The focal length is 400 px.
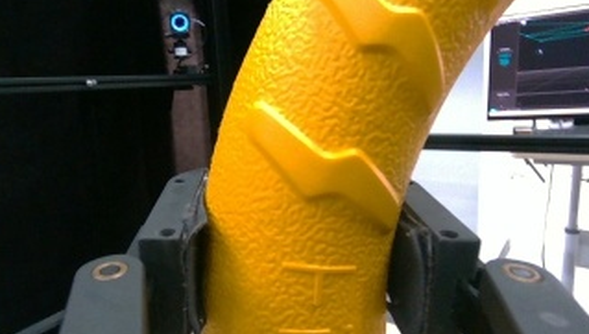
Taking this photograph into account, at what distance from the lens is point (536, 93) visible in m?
1.425

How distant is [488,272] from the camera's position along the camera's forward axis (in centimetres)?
7.1

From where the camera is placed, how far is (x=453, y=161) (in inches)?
62.48

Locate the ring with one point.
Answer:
(331,152)

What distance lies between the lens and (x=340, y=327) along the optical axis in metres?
0.075

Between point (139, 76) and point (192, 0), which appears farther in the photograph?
point (192, 0)

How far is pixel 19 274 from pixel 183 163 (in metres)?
0.663

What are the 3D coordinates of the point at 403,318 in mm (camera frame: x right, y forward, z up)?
(22, 82, -31)

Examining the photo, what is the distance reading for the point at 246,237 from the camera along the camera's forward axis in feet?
0.242

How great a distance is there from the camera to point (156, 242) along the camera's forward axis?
69 mm

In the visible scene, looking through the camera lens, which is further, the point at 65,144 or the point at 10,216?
the point at 65,144

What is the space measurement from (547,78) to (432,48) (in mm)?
1580

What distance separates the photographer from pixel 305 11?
6.8cm

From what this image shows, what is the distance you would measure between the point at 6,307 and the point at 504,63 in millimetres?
1743

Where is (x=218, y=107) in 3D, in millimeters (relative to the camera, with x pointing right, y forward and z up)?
(-286, 1488, 221)

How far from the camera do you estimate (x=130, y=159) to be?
1.326m

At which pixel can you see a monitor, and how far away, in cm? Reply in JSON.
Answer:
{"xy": [573, 59], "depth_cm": 136.2}

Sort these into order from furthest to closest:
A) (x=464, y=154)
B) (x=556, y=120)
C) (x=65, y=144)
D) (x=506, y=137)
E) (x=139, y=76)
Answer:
(x=464, y=154) > (x=556, y=120) > (x=139, y=76) > (x=65, y=144) > (x=506, y=137)

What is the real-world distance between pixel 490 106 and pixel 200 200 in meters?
1.596
